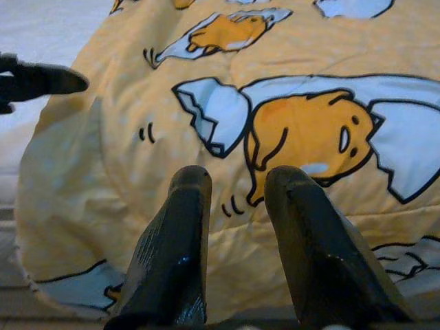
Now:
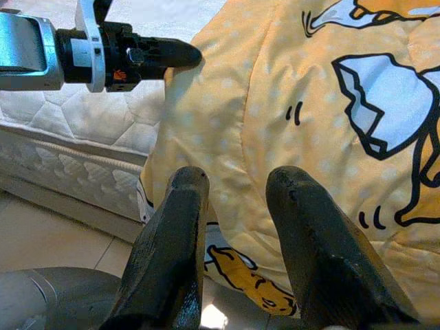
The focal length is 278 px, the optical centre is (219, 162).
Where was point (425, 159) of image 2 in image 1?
[252, 151]
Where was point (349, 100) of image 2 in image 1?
[192, 116]
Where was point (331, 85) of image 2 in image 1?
[174, 106]
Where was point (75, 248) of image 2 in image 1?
out of view
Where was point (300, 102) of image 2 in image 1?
[150, 124]
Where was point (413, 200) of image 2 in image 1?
[253, 184]
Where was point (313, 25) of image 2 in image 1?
[158, 59]
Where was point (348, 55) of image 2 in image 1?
[184, 81]
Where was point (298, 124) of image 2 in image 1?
[153, 142]
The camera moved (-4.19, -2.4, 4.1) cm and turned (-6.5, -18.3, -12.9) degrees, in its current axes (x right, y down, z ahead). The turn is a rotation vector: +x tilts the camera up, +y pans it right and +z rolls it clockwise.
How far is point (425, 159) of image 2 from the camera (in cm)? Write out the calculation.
In image 1: (252, 151)
Lens distortion: small
With the camera's turn undone = (252, 151) rotated by (6.5, 18.3, 12.9) degrees = (355, 136)
Shift in x = 355 − 425 = -70 px
Pixels from centre = 355 − 219 = 136 px
Depth = (focal length × move right − pixels from centre × move ahead) / shift = (278 × (-4.19) − 136 × 4.1) / (-70) = (-1164.82 − 557.6) / (-70) = -1722.42 / (-70) = 24.6 cm
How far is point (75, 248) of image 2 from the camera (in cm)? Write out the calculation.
In image 1: out of view, so can't triangulate
Depth by eye ≈ 91.1 cm
